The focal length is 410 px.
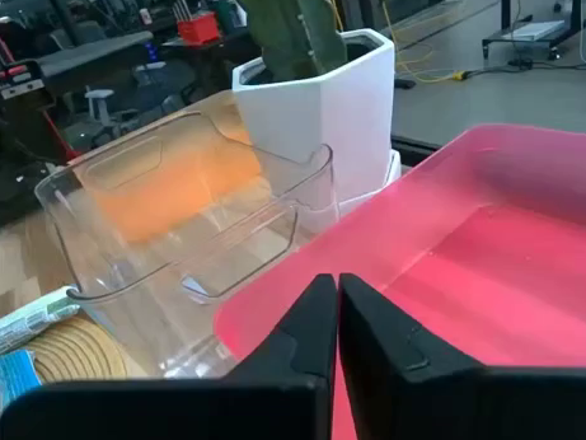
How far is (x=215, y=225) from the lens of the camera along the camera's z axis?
436mm

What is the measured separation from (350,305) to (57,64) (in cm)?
121.3

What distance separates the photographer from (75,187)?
448 mm

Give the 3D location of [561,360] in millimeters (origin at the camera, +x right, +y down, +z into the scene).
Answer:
(140, 74, 213)

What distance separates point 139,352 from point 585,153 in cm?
34.0

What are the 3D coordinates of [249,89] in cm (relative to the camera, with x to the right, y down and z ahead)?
(-3.2, -9.7, 30.6)

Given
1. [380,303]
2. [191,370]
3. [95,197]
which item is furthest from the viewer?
[95,197]

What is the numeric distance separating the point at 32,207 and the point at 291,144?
503 mm

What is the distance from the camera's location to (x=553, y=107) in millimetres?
2276

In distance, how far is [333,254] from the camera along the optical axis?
243 millimetres

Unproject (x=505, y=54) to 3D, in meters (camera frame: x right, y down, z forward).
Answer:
(1.638, -1.282, 3.137)

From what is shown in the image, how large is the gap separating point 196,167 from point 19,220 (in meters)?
0.329

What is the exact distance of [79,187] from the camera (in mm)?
446

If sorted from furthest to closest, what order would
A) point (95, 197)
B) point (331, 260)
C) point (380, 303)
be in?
point (95, 197), point (331, 260), point (380, 303)

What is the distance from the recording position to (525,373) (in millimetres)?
35

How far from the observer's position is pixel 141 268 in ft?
1.333

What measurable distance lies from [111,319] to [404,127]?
8.065ft

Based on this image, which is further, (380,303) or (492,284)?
(492,284)

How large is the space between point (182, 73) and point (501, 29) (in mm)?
2689

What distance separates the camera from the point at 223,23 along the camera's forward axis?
230.2cm

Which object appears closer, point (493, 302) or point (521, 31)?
point (493, 302)

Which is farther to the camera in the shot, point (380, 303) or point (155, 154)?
point (155, 154)

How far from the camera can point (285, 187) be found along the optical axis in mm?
370
